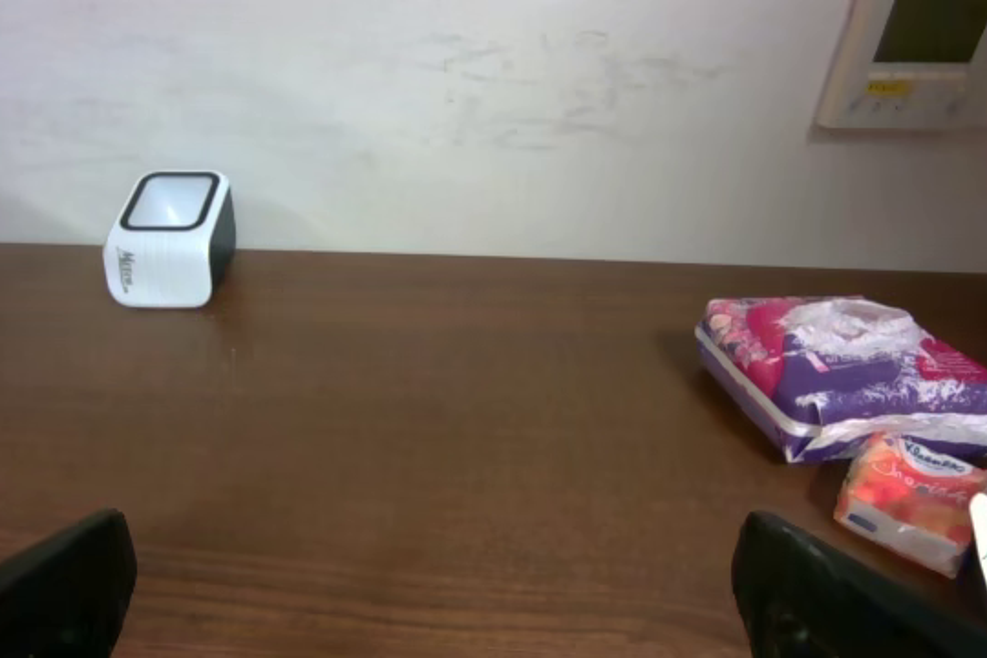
(1) Is the small orange tissue pack at (911, 487) sitting left or right of the fingertips?
Solution: right
(2) find the forward offset of the small orange tissue pack at (911, 487) from the fingertips along the tool axis
(in centimetres) Round it. Leave out the unit.
Solution: 17
